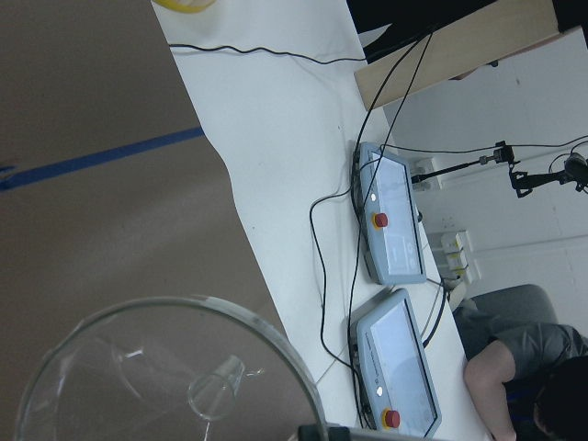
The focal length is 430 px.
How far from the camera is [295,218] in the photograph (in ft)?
2.361

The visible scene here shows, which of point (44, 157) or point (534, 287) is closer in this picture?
point (44, 157)

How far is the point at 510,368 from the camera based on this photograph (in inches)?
44.53

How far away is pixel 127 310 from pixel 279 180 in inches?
19.61

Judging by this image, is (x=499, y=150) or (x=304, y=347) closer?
(x=304, y=347)

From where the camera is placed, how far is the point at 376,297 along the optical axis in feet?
2.855

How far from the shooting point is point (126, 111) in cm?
39.3

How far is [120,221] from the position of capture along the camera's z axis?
368 millimetres

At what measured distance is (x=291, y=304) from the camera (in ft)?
2.204

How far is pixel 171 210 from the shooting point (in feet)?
1.341

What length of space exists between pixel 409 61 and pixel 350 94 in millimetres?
140

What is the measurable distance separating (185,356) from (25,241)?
16.4 cm

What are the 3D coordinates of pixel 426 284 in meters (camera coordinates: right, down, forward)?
(0.328, 0.152, 1.059)

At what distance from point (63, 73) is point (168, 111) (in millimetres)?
100

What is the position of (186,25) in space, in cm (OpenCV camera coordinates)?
(-15.6, -28.5, 61.5)

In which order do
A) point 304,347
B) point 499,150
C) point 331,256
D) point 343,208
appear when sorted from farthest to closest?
point 499,150 → point 343,208 → point 331,256 → point 304,347

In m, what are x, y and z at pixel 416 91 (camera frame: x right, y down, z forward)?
(0.263, -0.284, 0.921)

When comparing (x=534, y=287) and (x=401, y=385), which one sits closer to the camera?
(x=401, y=385)

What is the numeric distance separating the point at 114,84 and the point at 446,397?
3.226 ft

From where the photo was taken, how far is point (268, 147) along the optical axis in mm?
703

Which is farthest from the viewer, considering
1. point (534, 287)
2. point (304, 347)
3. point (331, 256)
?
point (534, 287)

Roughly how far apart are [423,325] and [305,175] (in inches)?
19.20

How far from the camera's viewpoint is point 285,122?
0.751 m
